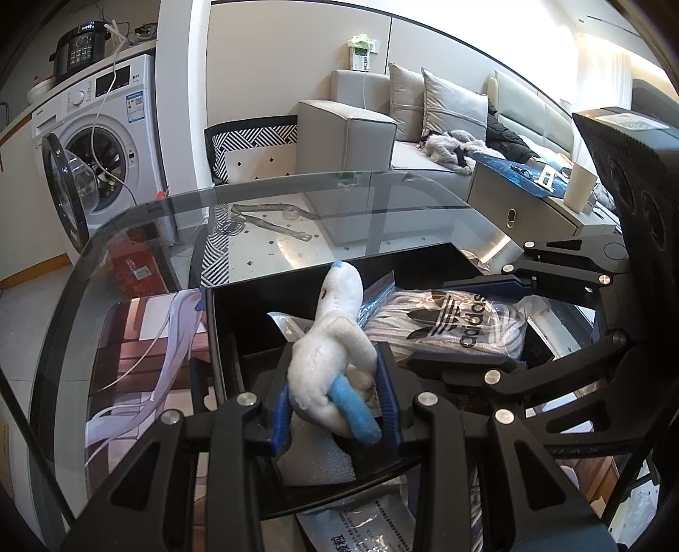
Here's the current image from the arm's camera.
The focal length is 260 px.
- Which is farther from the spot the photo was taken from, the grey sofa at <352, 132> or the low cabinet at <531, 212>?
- the grey sofa
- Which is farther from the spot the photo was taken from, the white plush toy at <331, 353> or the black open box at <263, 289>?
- the black open box
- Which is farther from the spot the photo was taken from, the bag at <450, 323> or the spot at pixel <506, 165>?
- the spot at pixel <506, 165>
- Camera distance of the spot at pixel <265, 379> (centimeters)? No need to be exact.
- around 9 cm
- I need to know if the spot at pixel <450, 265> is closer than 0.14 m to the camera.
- no
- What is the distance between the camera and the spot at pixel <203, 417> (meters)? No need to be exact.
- around 0.07 m
